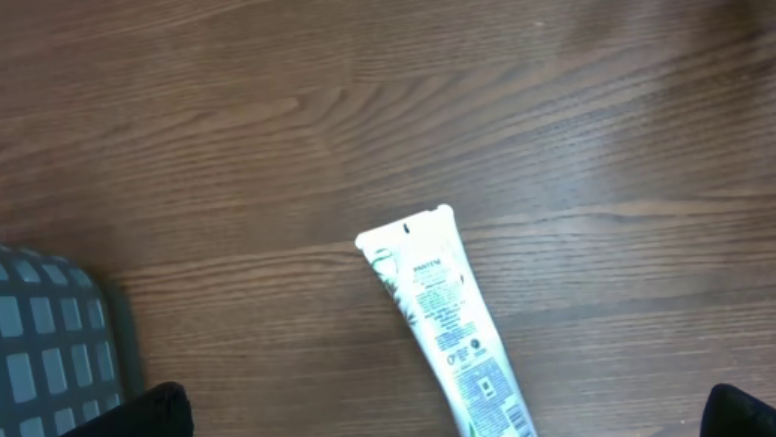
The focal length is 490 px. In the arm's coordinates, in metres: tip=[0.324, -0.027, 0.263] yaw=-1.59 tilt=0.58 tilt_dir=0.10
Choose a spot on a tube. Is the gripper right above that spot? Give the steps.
Tube: pixel (414, 253)
Where the gripper would land: (465, 330)
Offset right in the image ~ -0.036 m
Offset up in the image ~ 0.053 m
Image right, in the arm's axes = (cos(yaw), sin(yaw)) = (cos(-1.59), sin(-1.59)) = (-0.019, -1.000)
Image up, in the arm's axes = (-sin(yaw), cos(yaw)) = (1.000, -0.019)
Move = offset right * image right + offset up * image up = -0.036 * (-0.019, -1.000) + 0.053 * (1.000, -0.019) = (0.054, 0.035) m
Target = tip + move = (0.324, -0.027) + (0.054, 0.035) = (0.378, 0.008) m
Length of the move = sqrt(0.054**2 + 0.035**2) = 0.064 m
Lined up (within 0.02 m)? 0.064 >= 0.02, so no
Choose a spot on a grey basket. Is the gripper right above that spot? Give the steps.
Grey basket: pixel (42, 374)
Where the gripper would land: (465, 330)
Offset right in the image ~ -0.242 m
Offset up in the image ~ -0.024 m
Image right, in the arm's axes = (cos(yaw), sin(yaw)) = (cos(-1.59), sin(-1.59)) = (-0.019, -1.000)
Image up, in the arm's axes = (-sin(yaw), cos(yaw)) = (1.000, -0.019)
Move = offset right * image right + offset up * image up = -0.242 * (-0.019, -1.000) + (-0.024) * (1.000, -0.019) = (-0.019, 0.242) m
Target = tip + move = (0.324, -0.027) + (-0.019, 0.242) = (0.305, 0.215) m
Length of the move = sqrt((-0.019)**2 + 0.242**2) = 0.243 m
Lined up (within 0.02 m)? 0.243 >= 0.02, so no
